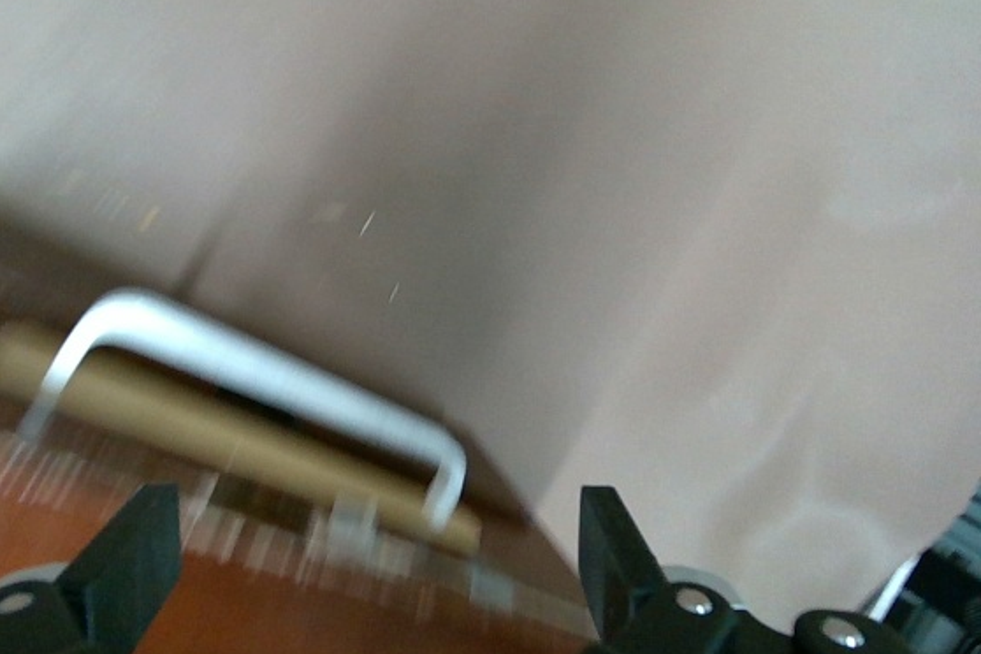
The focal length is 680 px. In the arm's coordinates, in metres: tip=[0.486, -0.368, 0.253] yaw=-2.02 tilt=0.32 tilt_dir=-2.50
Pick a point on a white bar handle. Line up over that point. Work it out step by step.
White bar handle: at (269, 375)
Going straight down, the gripper lands at: (282, 254)
Gap right in the picture ≈ -0.019 m
Gap up in the picture ≈ -0.015 m
Picture right, in the arm's axes = (cos(yaw), sin(yaw)) = (cos(-2.02), sin(-2.02)) = (-0.434, -0.901)
Picture up, in the arm's axes = (-sin(yaw), cos(yaw)) = (0.901, -0.434)
Move = gap right × picture right + gap up × picture up = -0.019 × (-0.434, -0.901) + (-0.015) × (0.901, -0.434) = (-0.005, 0.024) m
Target = tip + move = (0.486, -0.368) + (-0.005, 0.024) = (0.481, -0.344) m
Distance to move = √((-0.005)² + 0.024²) = 0.025 m
Lined up before the move (within 0.02 m)? 0.025 ≥ 0.02, so no
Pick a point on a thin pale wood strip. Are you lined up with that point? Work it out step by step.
Thin pale wood strip: at (210, 422)
Going straight down, the gripper lands at: (282, 254)
Gap right in the picture ≈ -0.042 m
Gap up in the picture ≈ -0.018 m
Picture right, in the arm's axes = (cos(yaw), sin(yaw)) = (cos(-2.02), sin(-2.02)) = (-0.434, -0.901)
Picture up, in the arm's axes = (-sin(yaw), cos(yaw)) = (0.901, -0.434)
Move = gap right × picture right + gap up × picture up = -0.042 × (-0.434, -0.901) + (-0.018) × (0.901, -0.434) = (0.002, 0.046) m
Target = tip + move = (0.486, -0.368) + (0.002, 0.046) = (0.488, -0.322) m
Distance to move = √(0.002² + 0.046²) = 0.046 m
Lined up (within 0.02 m)? 0.046 ≥ 0.02, so no
